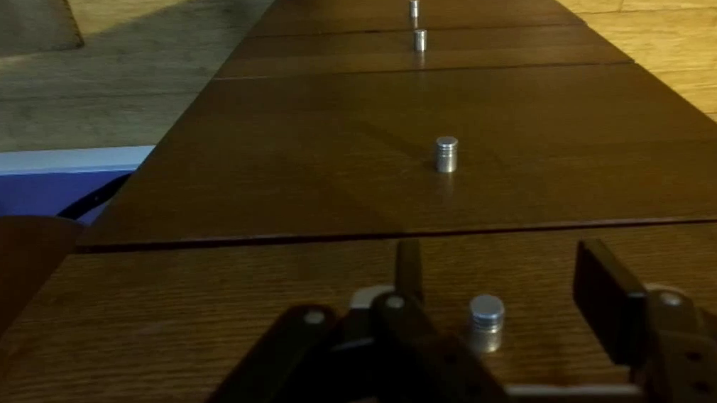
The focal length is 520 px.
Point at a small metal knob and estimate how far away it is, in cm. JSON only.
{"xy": [446, 144], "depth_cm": 27.7}
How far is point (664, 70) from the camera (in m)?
1.185
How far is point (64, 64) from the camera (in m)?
1.129
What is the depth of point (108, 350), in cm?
18.3
